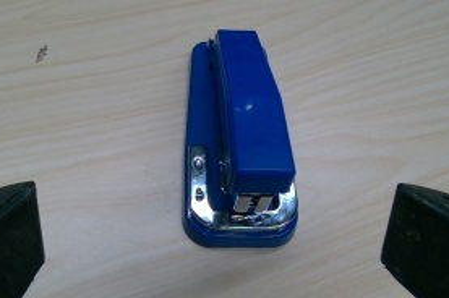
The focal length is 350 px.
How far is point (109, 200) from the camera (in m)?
0.19
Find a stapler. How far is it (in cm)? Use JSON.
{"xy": [239, 185], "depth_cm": 13.2}
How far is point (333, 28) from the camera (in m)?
0.25
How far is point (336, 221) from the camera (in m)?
0.19
